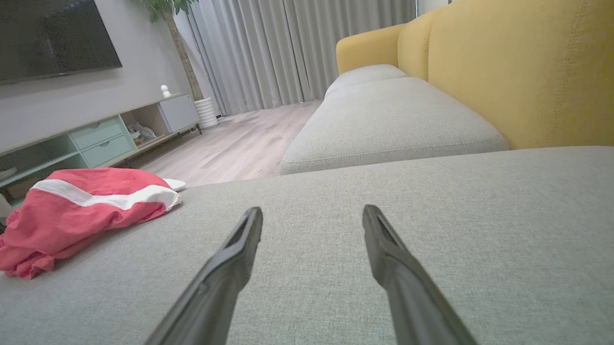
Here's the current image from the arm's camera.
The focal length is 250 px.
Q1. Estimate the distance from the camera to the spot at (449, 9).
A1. roughly 1.11 m

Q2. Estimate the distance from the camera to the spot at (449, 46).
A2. roughly 1.03 m

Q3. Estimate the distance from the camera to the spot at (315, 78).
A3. roughly 3.54 m

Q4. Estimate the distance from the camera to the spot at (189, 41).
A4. roughly 3.57 m

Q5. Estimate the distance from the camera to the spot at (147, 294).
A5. roughly 0.25 m

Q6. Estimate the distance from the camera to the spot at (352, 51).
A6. roughly 2.61 m

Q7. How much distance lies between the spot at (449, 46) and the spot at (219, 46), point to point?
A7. roughly 3.39 m

